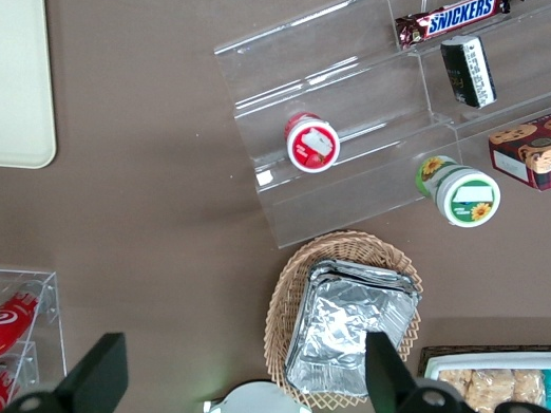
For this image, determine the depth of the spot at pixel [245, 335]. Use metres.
Roughly 0.682 m.
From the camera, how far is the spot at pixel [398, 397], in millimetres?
The spot at pixel [398, 397] sits about 109 mm away.
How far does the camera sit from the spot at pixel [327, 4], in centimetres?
Maybe 51.7 cm.
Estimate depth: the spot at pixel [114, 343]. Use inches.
It's 5.2 in away.
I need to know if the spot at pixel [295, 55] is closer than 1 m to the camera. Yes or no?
Yes
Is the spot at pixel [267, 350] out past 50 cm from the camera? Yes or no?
Yes
